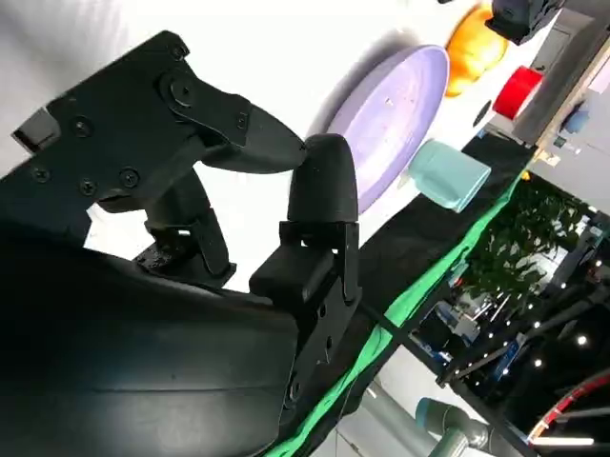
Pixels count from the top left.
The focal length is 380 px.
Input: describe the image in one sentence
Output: A black robot gripper is over a white table next to a purple plate, with a pale teal cup, an orange item and a red item nearby.
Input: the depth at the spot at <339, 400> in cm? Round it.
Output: About 113 cm
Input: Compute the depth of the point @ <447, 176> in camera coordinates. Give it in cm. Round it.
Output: About 52 cm
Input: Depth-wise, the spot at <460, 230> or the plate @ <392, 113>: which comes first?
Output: The plate @ <392, 113>
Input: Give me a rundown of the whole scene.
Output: The view is tilted, with a black gripper filling the left side over a white tabletop. A purple plate, a light teal cup, an orange object and a red round object sit near the table's edge, with another black piece of hardware at the top. Beyond the table there's a bright green strip, dark fabric, a leafy plant and some lab-style equipment.
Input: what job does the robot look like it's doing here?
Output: Probably handling tableware
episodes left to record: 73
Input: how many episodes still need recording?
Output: 73 episodes
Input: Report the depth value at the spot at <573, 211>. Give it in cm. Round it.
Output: About 369 cm
